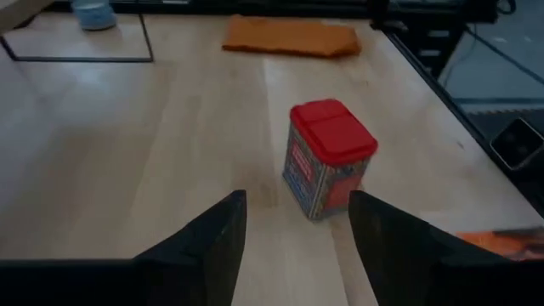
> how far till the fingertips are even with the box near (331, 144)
8.4cm from the fingertips.
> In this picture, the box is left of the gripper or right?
Right!
